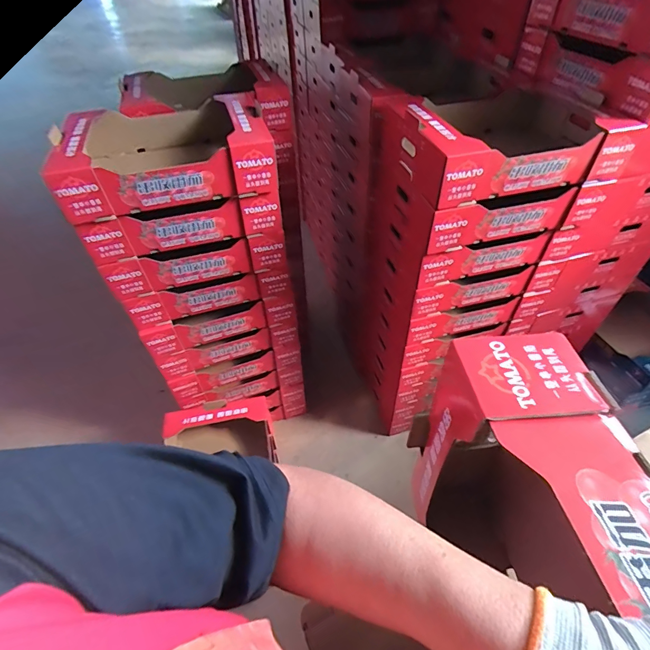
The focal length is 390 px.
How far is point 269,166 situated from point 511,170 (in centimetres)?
44.9

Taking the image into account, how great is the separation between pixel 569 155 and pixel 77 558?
2.862ft

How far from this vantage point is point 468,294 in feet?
3.067

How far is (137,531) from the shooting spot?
185 mm

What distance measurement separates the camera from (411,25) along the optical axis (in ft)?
4.631

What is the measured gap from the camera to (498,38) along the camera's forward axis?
1098 mm

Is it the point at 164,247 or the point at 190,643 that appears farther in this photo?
the point at 164,247

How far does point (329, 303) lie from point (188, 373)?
738 mm

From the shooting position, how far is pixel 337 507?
24.6cm

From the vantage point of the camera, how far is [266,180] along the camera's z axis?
770 millimetres

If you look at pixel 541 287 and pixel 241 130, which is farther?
pixel 541 287

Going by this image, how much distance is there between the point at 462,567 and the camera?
20.6 cm

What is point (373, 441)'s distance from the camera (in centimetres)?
139.5

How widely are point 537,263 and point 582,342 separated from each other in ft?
1.814

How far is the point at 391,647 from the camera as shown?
419 millimetres

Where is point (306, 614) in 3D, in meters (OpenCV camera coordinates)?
(-0.021, 0.341, 0.453)

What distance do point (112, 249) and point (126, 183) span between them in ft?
0.498

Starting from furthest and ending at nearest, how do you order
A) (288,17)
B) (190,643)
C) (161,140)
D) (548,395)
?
(288,17) > (161,140) > (548,395) > (190,643)

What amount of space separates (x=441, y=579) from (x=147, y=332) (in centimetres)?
89.2

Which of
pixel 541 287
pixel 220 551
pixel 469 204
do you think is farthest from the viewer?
pixel 541 287

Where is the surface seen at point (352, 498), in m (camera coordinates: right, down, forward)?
(0.018, 0.114, 0.254)

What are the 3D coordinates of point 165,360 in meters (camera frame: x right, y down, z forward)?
(-0.427, 0.095, 1.031)

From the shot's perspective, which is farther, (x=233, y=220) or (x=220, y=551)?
(x=233, y=220)
